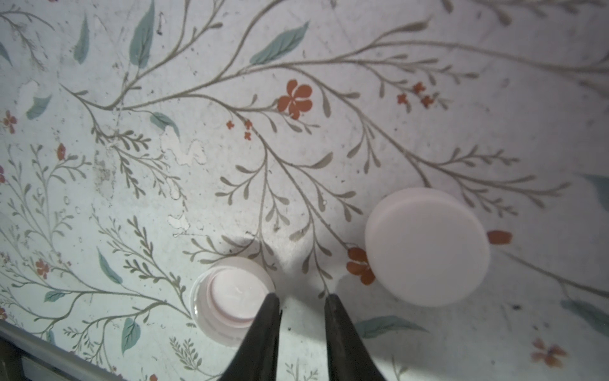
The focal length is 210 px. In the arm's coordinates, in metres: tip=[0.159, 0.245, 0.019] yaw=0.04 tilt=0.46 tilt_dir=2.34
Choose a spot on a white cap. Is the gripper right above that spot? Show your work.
White cap: at (428, 250)
Where the gripper would land: (309, 296)
Offset right in the image ≈ 0.047 m
Offset up in the image ≈ 0.032 m
Image right, in the arm's axes = (cos(yaw), sin(yaw)) = (cos(0.04), sin(0.04)) = (0.999, 0.040)
Image up, in the arm's axes = (-sin(yaw), cos(yaw)) = (-0.040, 0.999)
Move = offset right × image right + offset up × image up = 0.047 × (0.999, 0.040) + 0.032 × (-0.040, 0.999) = (0.046, 0.034) m
Target = tip + move = (0.159, 0.245) + (0.046, 0.034) = (0.205, 0.279) m
Distance to move = √(0.046² + 0.034²) = 0.057 m
Lined up (within 0.02 m)? 0.057 ≥ 0.02, so no
